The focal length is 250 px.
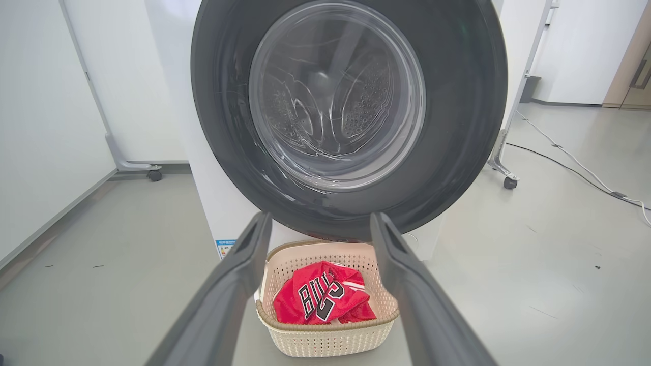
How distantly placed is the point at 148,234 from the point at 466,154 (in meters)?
0.928

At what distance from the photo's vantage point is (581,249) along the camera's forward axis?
0.734 meters

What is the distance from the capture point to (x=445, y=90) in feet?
1.044

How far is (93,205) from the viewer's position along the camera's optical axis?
97.4cm

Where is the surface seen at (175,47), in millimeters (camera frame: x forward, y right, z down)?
(398, -240, -213)

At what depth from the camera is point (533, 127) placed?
1.872m

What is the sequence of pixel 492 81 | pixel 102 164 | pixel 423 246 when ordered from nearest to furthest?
pixel 492 81
pixel 423 246
pixel 102 164

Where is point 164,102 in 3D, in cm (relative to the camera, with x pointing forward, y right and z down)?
(100.4, -64.5, -30.8)

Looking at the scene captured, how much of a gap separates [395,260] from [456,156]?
30.8 centimetres

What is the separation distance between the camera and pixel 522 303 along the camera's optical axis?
57.6cm

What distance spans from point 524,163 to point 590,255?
27.23 inches

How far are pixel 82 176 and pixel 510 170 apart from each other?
1.846 m

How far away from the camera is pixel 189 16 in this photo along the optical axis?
1.237 ft

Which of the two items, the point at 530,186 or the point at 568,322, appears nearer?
the point at 568,322

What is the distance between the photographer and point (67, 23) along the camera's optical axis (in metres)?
0.820

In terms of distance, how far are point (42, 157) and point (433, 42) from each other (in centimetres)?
112.2

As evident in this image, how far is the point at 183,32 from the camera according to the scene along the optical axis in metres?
0.388

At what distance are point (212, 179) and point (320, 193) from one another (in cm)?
22.6

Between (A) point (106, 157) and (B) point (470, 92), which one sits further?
(A) point (106, 157)

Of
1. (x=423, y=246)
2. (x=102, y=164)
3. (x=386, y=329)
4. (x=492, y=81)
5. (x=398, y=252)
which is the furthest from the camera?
(x=102, y=164)

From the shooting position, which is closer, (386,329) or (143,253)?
(386,329)

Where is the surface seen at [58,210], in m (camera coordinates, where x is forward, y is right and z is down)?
(0.821, -0.903, 0.105)

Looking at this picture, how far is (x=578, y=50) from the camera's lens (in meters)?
2.407
